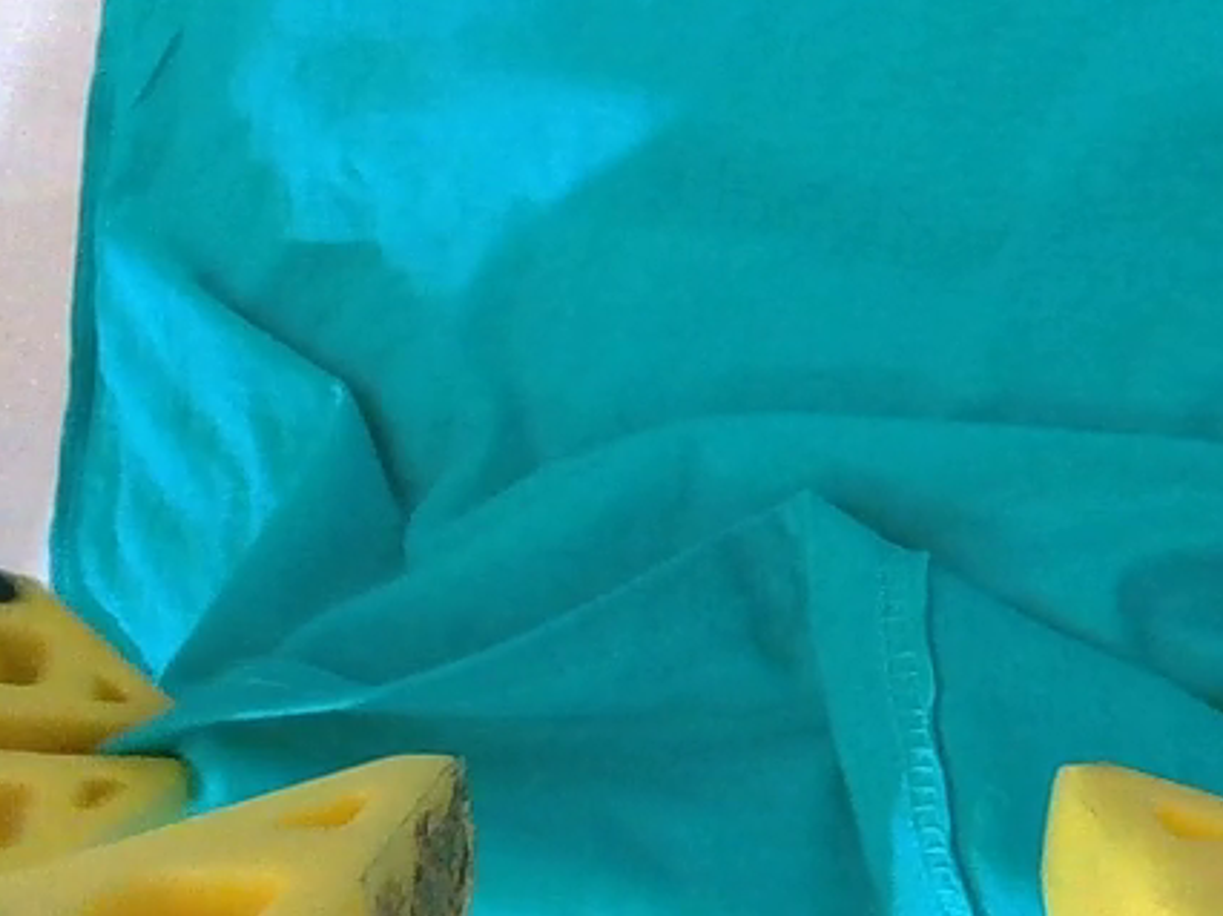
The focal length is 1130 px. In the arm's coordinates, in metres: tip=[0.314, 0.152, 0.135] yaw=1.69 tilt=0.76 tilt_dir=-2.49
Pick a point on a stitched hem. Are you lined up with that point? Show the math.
Stitched hem: pixel (917, 727)
Going straight down, the gripper lands at: (1009, 721)
Gap right in the image ~ -0.013 m
Gap up in the image ~ -0.001 m
Image right, in the arm's axes = (cos(yaw), sin(yaw)) = (cos(1.69), sin(1.69)) = (-0.119, 0.993)
Image up, in the arm's axes = (-sin(yaw), cos(yaw)) = (-0.993, -0.119)
Move = gap right * image right + gap up * image up = -0.013 * (-0.119, 0.993) + (-0.001) * (-0.993, -0.119) = (0.003, -0.013) m
Goal = tip + move = (0.314, 0.152) + (0.003, -0.013) = (0.317, 0.139) m
Distance to move = sqrt(0.003**2 + (-0.013)**2) = 0.013 m
Lined up (within 0.02 m)? 0.013 < 0.02, so yes
